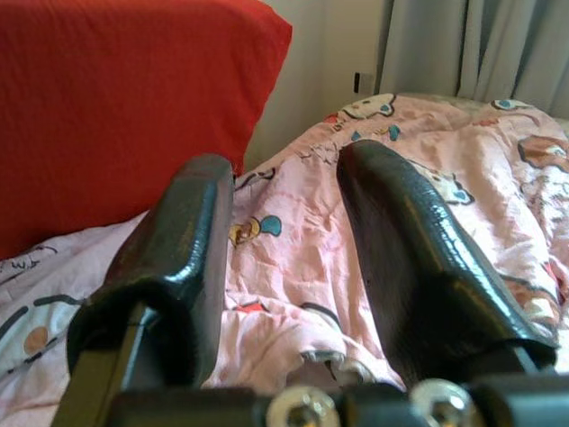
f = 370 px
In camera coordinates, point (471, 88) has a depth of 120.4 centimetres.
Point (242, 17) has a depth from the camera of 53.5 centimetres.
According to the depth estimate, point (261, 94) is 66.8 centimetres from the camera.
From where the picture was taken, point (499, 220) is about 68.0 centimetres away.
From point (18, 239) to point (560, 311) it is 79.4 centimetres.
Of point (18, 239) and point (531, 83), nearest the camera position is point (18, 239).
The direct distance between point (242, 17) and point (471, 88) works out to 97.5 centimetres.
